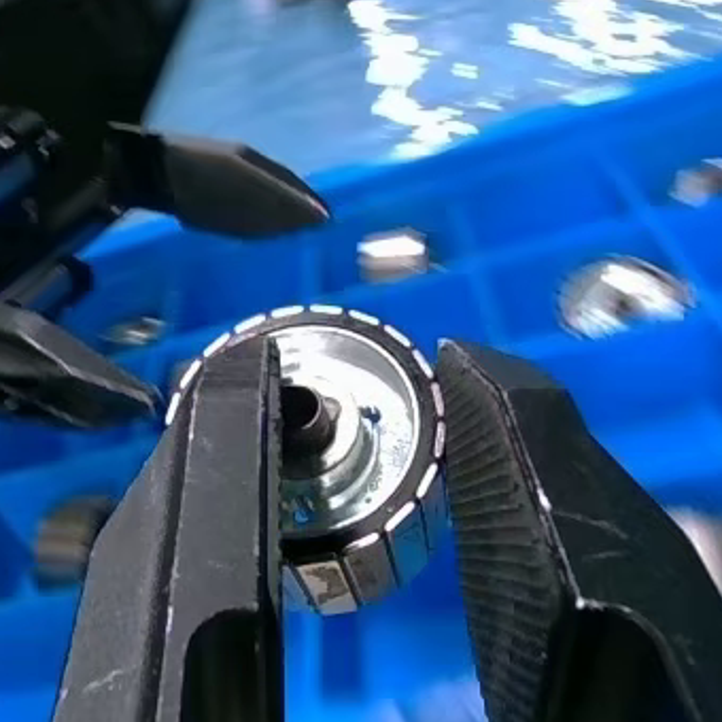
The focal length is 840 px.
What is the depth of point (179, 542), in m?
0.066
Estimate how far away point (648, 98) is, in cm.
26.5
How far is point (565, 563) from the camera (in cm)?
6.3
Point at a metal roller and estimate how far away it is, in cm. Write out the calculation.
Pixel: (364, 427)
Edge pixels: (250, 318), (415, 573)
Size in the image = √((415 − 250)² + (573 − 318)²) = 304 px
Physical size ≈ 3.9 cm
Distance = focal length × physical size ÷ size in the image = 840 × 3.9 ÷ 304 = 10.8 cm
